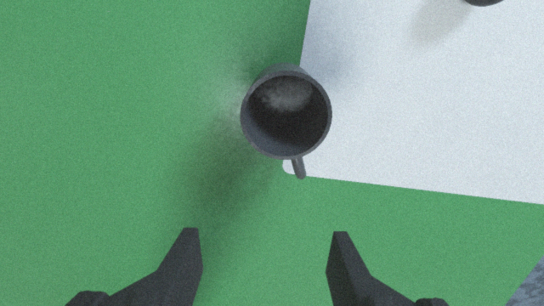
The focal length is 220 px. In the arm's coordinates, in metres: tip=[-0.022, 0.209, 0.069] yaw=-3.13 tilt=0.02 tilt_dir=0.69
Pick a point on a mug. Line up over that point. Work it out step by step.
Mug: pixel (286, 114)
Where the gripper would land: (272, 123)
Error right in the image: about 0.014 m
Error up in the image: about 0.011 m
Image right, in the arm's axes = (cos(yaw), sin(yaw)) = (cos(-3.13), sin(-3.13)) = (-1.000, -0.012)
Image up, in the arm's axes = (-sin(yaw), cos(yaw)) = (0.012, -1.000)
Move = error right * image right + error up * image up = 0.014 * (-1.000, -0.012) + 0.011 * (0.012, -1.000) = (-0.014, -0.011) m
Goal = tip + move = (-0.022, 0.209) + (-0.014, -0.011) = (-0.036, 0.198) m
Distance to move = sqrt((-0.014)^2 + (-0.011)^2) = 0.018 m
Lined up before the move (within 0.02 m)? 0.018 < 0.02, so yes
